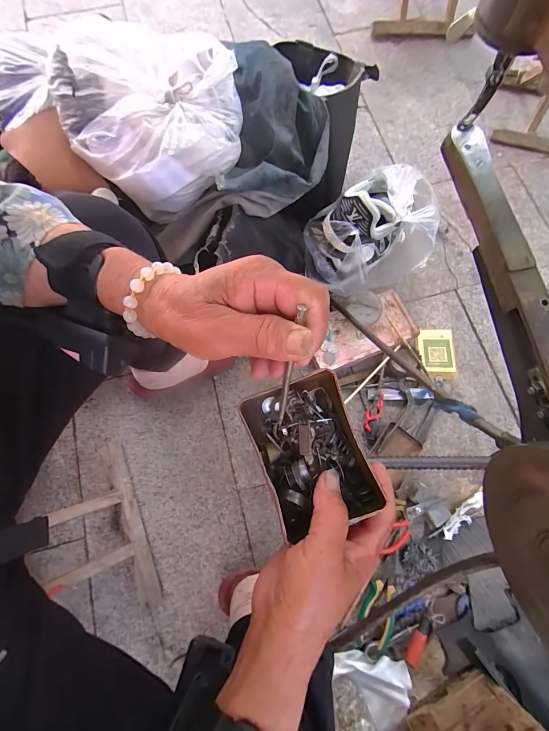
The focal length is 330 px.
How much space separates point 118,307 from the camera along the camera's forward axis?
0.221m

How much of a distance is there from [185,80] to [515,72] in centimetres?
90.7

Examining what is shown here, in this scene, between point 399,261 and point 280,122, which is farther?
point 399,261

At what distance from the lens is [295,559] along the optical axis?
20.8 cm

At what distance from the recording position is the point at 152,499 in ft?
2.093

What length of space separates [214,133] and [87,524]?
723 millimetres

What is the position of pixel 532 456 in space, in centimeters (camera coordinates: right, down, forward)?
(17.5, 6.2, 22.0)

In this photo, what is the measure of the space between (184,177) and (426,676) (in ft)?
2.990

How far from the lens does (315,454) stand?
0.261 m

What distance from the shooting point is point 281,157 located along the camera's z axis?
544mm

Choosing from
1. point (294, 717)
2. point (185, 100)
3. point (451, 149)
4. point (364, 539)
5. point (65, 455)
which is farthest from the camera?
point (65, 455)

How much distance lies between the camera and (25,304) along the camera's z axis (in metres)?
0.255

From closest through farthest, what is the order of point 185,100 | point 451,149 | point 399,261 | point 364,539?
point 364,539
point 451,149
point 185,100
point 399,261

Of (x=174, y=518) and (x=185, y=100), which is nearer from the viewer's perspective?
(x=185, y=100)

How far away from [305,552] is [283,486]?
1.99 inches

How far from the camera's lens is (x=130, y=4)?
1.231 metres

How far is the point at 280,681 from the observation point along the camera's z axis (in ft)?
0.610

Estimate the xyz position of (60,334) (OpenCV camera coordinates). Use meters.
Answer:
(-0.165, -0.023, 0.250)

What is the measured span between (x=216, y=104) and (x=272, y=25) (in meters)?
0.891

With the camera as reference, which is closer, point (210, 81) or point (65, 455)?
point (210, 81)

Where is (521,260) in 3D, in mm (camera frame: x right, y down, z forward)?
(185, -79, 244)

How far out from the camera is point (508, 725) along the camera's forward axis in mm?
437

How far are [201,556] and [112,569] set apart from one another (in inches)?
6.50
